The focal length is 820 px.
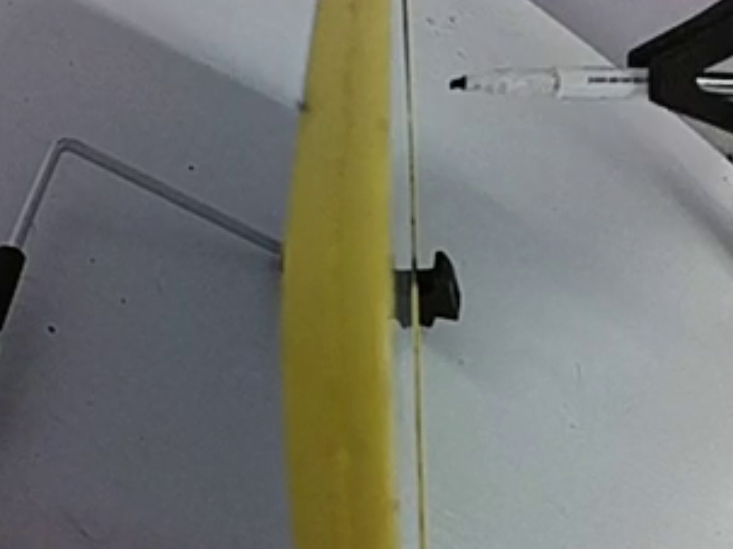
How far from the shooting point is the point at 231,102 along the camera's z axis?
14.36 inches

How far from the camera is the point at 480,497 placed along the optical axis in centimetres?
29.7

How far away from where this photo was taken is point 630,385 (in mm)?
387

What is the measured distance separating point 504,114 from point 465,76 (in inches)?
1.31

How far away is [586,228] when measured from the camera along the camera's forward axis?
0.457 metres

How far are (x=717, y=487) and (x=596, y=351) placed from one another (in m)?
0.094

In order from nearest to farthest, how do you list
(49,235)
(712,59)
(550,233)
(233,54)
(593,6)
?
(712,59)
(49,235)
(233,54)
(550,233)
(593,6)

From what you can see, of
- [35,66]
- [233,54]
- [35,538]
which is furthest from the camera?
[233,54]

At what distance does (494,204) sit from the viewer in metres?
0.421

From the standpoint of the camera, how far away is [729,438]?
407 millimetres

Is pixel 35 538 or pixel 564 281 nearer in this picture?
pixel 35 538

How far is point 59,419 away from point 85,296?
4.8cm

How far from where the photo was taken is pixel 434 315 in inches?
12.86

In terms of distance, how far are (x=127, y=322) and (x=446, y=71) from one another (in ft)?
0.944

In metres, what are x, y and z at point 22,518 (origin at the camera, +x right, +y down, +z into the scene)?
(-0.096, 0.067, 0.210)

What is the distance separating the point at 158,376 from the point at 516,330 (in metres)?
0.172

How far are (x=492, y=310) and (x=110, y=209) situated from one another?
17.3 centimetres

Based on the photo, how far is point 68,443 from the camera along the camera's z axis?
231 millimetres

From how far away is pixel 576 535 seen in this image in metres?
0.308

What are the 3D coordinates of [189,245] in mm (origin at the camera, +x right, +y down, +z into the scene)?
(-66, -11, 303)

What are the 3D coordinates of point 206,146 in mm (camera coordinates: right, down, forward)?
(-67, -54, 339)

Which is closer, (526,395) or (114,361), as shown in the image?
(114,361)

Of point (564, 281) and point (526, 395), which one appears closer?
point (526, 395)
